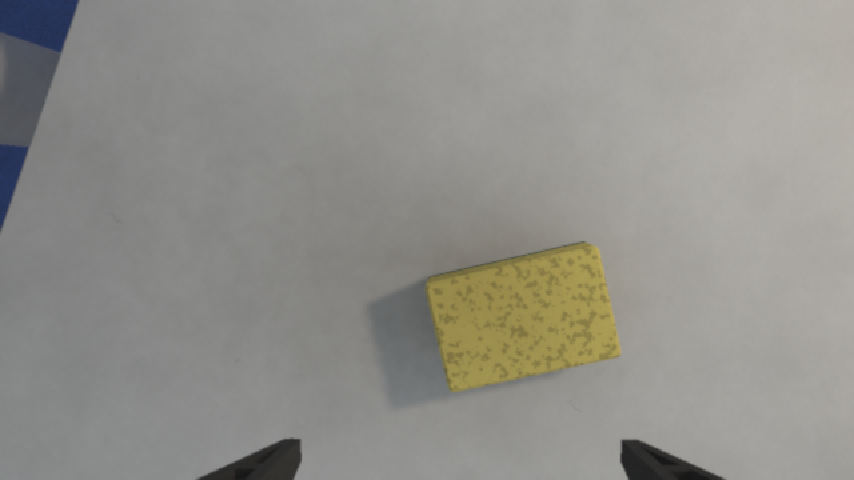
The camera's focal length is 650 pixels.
Compared with the fingertips, the sponge sits off to the side by 39 millimetres to the right.
The spot at pixel column 127, row 199 lies roughly 373 millimetres from the fingertips.
Only counting the approach direction, the sponge is forward of the fingertip plane by 259 millimetres.
The lateral correction needed for the spot at pixel column 304, row 384 is to the left.
Seen from the wrist camera, the spot at pixel column 815, row 3 is offset from the fingertips by 222 millimetres to the right.
